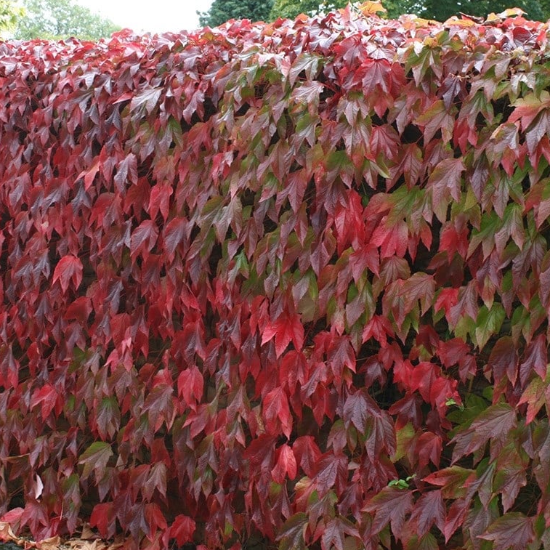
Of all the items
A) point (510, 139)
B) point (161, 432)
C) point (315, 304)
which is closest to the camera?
point (510, 139)

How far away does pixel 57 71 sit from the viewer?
3938 mm

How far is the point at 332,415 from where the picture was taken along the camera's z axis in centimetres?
298

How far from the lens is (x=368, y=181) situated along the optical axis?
282 cm

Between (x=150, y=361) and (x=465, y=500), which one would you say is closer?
(x=465, y=500)

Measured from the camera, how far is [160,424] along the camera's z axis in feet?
11.2

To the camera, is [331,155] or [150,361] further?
[150,361]

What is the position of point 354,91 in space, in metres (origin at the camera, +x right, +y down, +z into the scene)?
(0.28, -0.64, 2.86)

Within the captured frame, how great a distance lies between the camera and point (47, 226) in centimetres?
384

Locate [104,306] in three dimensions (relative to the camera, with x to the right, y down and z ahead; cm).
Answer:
(-75, 14, 364)

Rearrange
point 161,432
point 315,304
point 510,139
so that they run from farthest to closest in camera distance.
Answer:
point 161,432, point 315,304, point 510,139

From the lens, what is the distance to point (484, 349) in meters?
2.78

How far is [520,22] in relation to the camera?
9.32ft

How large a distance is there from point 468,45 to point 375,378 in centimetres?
118

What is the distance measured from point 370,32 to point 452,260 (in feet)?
3.00

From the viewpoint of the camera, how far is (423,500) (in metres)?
2.79

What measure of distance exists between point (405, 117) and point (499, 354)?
0.84m

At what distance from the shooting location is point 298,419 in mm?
3127

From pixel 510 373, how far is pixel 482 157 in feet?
2.26

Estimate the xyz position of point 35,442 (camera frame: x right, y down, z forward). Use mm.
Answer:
(-1112, 777, 3907)

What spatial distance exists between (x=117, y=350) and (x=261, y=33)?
1464 millimetres

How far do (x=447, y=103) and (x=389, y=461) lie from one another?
4.03 ft

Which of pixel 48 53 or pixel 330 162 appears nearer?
pixel 330 162
